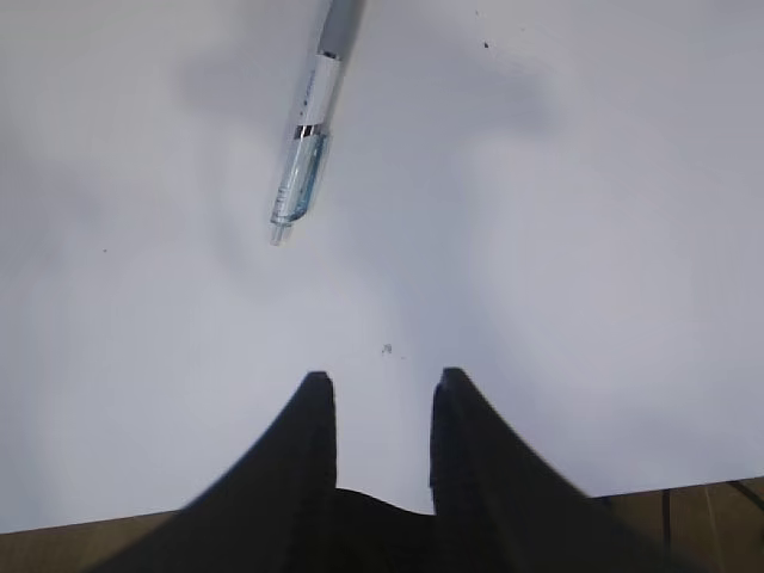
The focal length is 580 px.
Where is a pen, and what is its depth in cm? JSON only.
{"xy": [308, 142], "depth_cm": 27.6}
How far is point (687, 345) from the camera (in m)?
0.266
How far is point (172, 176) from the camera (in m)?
0.305
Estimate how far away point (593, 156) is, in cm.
25.7
